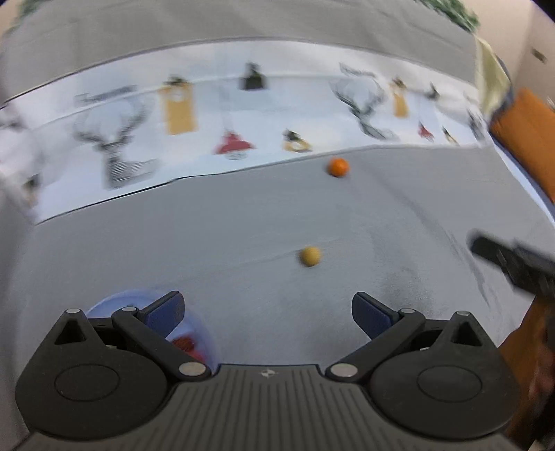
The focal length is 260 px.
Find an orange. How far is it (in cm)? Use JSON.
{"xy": [338, 168], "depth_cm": 48.1}
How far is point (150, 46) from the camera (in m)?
0.381
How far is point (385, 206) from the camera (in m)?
0.451
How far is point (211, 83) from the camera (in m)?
0.471
